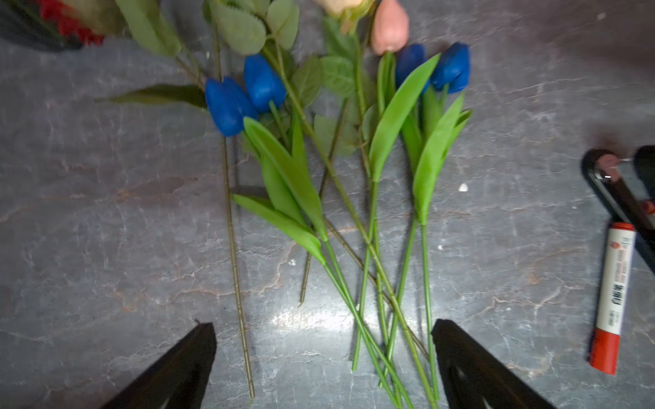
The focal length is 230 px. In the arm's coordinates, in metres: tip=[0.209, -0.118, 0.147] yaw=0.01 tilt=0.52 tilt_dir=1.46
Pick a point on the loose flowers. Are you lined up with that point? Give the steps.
Loose flowers: at (373, 199)
Where the gripper would land: (315, 263)
Gap right in the picture ≈ 0.056 m
Gap up in the picture ≈ 0.059 m
Picture right, in the arm's axes = (cos(yaw), sin(yaw)) = (cos(0.01), sin(0.01)) = (1.000, 0.010)
Picture up, in the arm's axes = (-sin(yaw), cos(yaw)) = (-0.010, 1.000)
Move = gap right × picture right + gap up × picture up = 0.056 × (1.000, 0.010) + 0.059 × (-0.010, 1.000) = (0.055, 0.060) m
Goal = tip + move = (0.209, -0.118) + (0.055, 0.060) = (0.264, -0.058) m
Distance to move = √(0.055² + 0.060²) = 0.081 m
Lined up (within 0.02 m)? 0.081 ≥ 0.02, so no
